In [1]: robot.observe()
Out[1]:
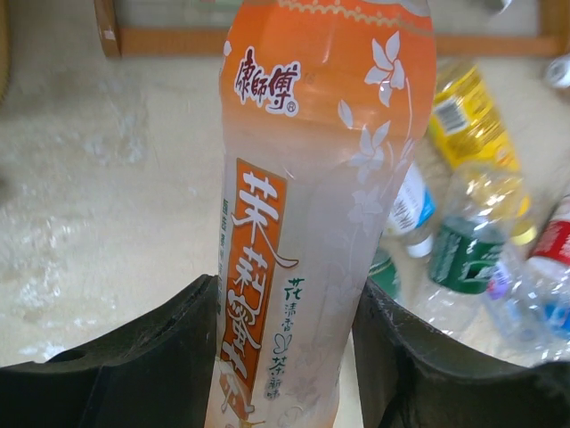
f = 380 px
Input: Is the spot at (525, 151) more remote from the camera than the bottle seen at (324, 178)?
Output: yes
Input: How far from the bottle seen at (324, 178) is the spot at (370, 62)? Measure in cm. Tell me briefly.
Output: They're about 2.9 cm apart.
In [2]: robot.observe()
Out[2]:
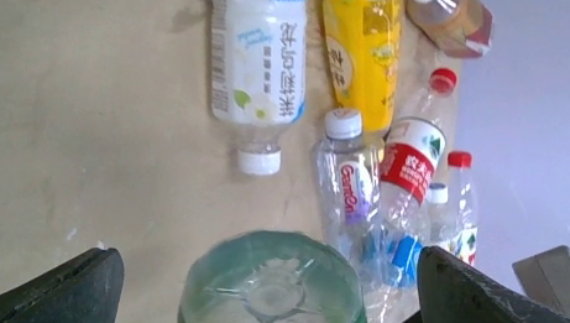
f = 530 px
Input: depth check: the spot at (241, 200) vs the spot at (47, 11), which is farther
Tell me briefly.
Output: Looks like the spot at (241, 200).
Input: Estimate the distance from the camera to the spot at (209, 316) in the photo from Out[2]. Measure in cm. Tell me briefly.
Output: 16.8 cm, roughly.
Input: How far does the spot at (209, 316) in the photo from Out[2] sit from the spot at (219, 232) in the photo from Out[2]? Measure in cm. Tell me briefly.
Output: roughly 23.4 cm
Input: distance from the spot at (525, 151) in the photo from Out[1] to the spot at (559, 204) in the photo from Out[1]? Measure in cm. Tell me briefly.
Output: 7.8 cm
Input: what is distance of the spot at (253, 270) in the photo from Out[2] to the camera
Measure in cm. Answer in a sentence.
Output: The spot at (253, 270) in the photo from Out[2] sits about 18.0 cm away.
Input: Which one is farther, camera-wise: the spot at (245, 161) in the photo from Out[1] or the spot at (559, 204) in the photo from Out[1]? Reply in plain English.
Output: The spot at (559, 204) in the photo from Out[1], I'd say.
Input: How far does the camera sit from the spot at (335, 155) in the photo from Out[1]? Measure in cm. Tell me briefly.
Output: Approximately 9.3 cm.
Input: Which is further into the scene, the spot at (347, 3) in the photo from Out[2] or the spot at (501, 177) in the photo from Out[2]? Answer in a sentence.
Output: My answer is the spot at (501, 177) in the photo from Out[2].
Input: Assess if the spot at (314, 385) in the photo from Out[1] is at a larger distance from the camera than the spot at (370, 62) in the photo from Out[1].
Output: yes
